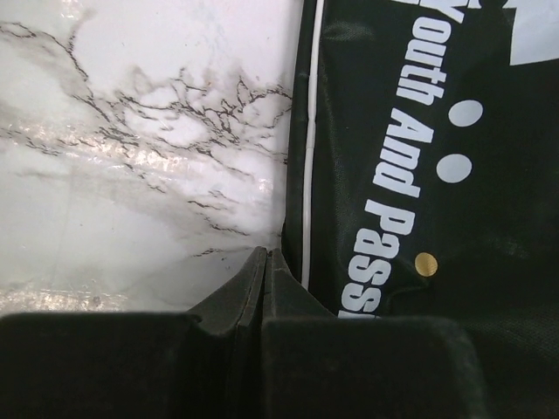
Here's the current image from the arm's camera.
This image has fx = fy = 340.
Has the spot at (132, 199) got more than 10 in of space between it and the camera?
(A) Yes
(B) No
B
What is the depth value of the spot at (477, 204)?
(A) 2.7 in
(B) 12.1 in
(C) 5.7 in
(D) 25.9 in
C
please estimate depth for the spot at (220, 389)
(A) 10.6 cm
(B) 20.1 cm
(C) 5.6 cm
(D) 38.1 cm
C
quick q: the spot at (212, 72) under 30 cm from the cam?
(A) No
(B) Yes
B
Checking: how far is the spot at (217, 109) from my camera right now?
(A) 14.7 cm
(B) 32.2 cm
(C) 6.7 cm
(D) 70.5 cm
A
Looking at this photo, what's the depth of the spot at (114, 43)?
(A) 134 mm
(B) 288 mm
A
